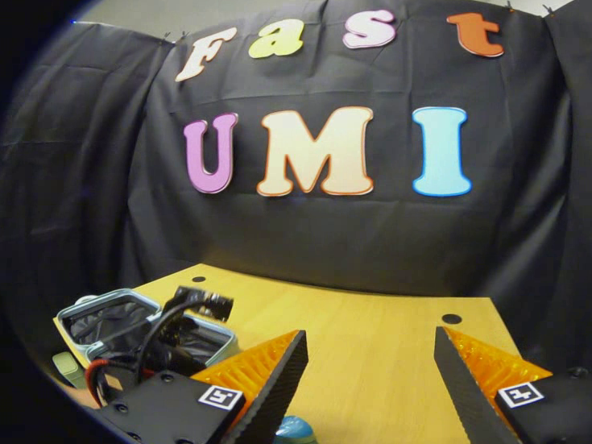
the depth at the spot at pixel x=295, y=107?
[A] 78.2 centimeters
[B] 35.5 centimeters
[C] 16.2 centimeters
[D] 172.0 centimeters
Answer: [A] 78.2 centimeters
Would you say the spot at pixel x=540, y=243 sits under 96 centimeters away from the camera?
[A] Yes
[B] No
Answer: [A] Yes
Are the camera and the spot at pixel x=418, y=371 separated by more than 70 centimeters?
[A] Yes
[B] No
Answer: [B] No
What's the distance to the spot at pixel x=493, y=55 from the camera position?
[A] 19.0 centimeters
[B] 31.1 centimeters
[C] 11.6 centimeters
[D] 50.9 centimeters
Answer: [D] 50.9 centimeters
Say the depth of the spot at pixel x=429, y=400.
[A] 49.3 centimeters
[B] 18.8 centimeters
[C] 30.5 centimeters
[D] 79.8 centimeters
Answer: [C] 30.5 centimeters
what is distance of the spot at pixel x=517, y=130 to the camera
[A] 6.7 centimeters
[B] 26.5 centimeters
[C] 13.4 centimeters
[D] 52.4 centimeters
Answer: [D] 52.4 centimeters
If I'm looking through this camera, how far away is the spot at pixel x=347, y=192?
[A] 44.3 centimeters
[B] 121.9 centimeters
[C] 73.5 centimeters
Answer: [C] 73.5 centimeters
